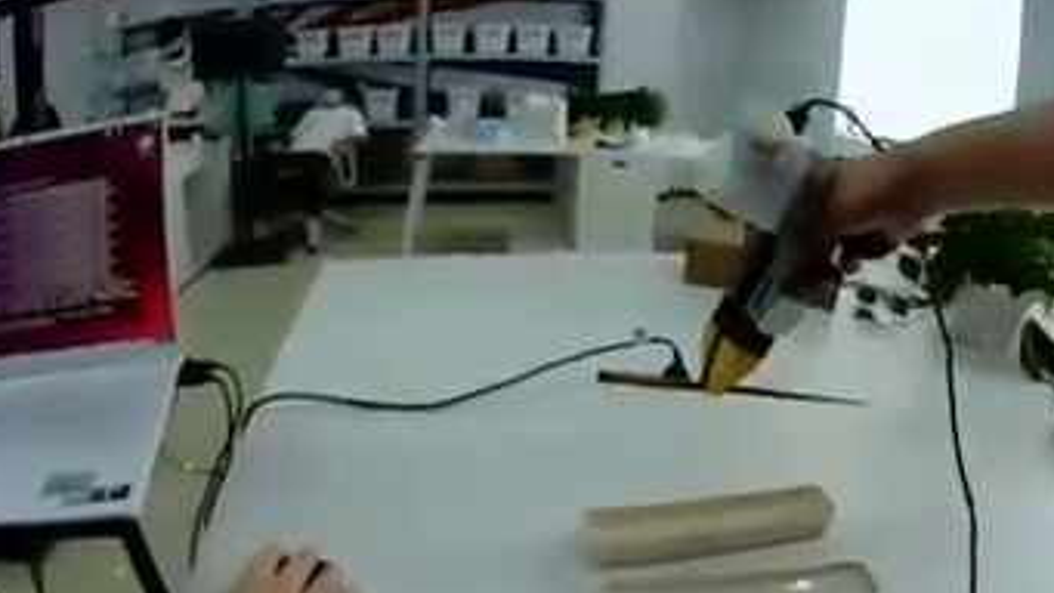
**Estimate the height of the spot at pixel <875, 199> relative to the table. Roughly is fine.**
Roughly 325 mm.

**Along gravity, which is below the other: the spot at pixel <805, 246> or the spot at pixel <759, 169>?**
The spot at pixel <805, 246>.

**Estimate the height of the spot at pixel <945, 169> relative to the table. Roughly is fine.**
Roughly 354 mm.

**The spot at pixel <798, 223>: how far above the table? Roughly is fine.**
Roughly 303 mm.

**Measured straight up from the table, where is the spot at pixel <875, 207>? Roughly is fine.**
Roughly 320 mm.

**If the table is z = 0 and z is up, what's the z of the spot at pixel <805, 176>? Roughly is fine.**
Roughly 333 mm.

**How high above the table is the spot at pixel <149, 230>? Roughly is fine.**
Roughly 249 mm.

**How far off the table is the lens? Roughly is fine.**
Roughly 384 mm.

